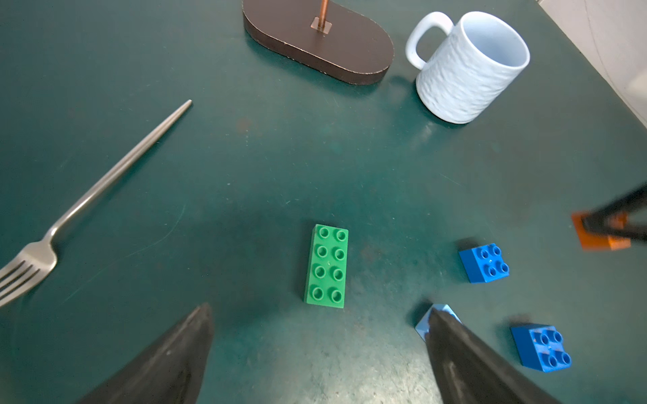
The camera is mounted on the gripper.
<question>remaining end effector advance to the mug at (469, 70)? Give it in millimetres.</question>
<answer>around 231mm</answer>
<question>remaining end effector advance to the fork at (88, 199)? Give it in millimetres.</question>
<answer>around 108mm</answer>
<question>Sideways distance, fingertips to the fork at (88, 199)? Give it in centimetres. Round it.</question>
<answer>left 20cm</answer>
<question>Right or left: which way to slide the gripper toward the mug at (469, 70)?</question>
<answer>right</answer>
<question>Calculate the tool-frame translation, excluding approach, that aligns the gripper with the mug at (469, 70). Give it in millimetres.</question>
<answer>right 171mm and up 92mm</answer>
